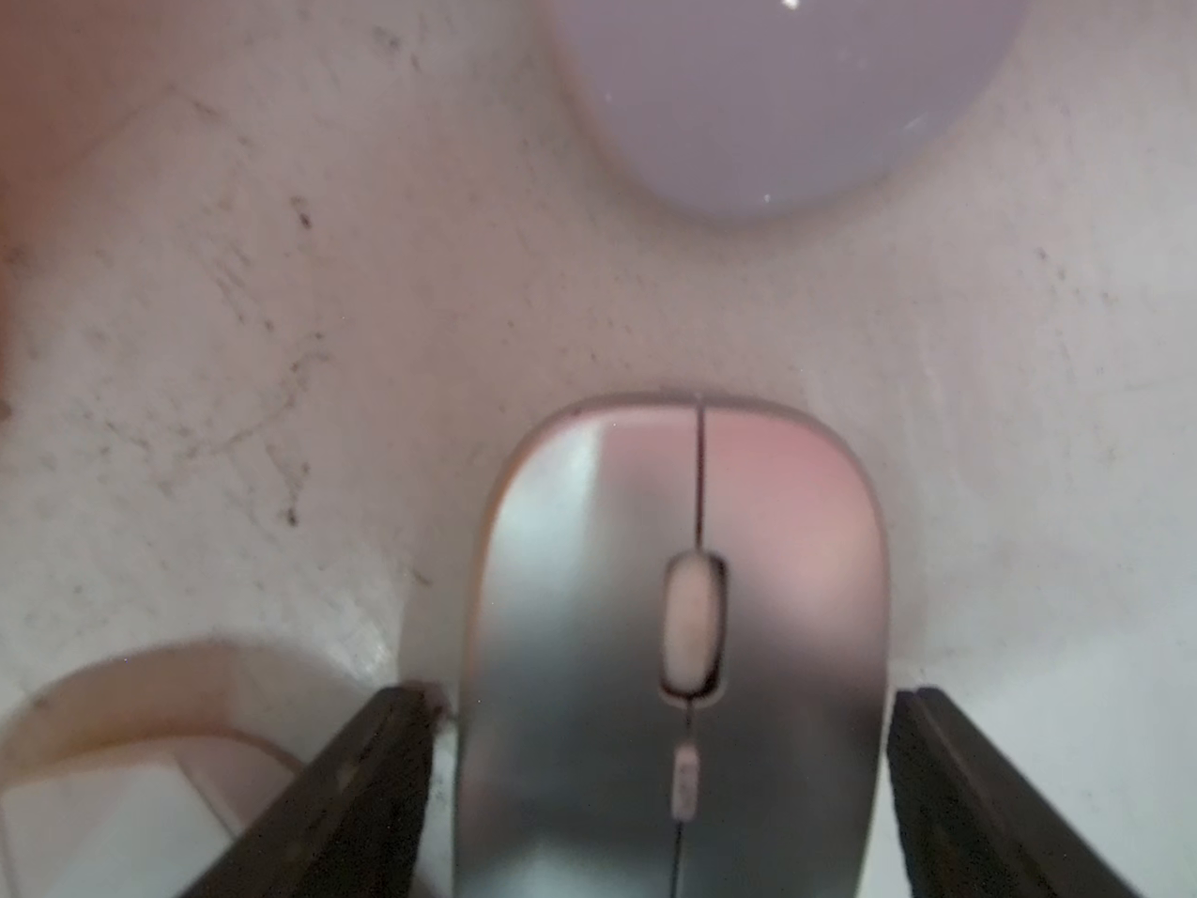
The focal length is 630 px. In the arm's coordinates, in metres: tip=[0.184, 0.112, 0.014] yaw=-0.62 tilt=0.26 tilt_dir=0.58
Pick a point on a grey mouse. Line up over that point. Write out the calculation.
Grey mouse: at (680, 605)
Spot straight below the gripper: (682, 728)
Error right in the picture ≈ -0.001 m
Error up in the picture ≈ 0.022 m
Picture right, in the arm's axes = (cos(yaw), sin(yaw)) = (cos(-0.62), sin(-0.62)) = (0.814, -0.581)
Picture up, in the arm's axes = (-sin(yaw), cos(yaw)) = (0.581, 0.814)
Move = error right × picture right + error up × picture up = -0.001 × (0.814, -0.581) + 0.022 × (0.581, 0.814) = (0.012, 0.018) m
Target = tip + move = (0.184, 0.112) + (0.012, 0.018) = (0.196, 0.130) m
Length of the move = √(0.012² + 0.018²) = 0.022 m
Lined up already (within 0.02 m)? 0.022 ≥ 0.02, so no
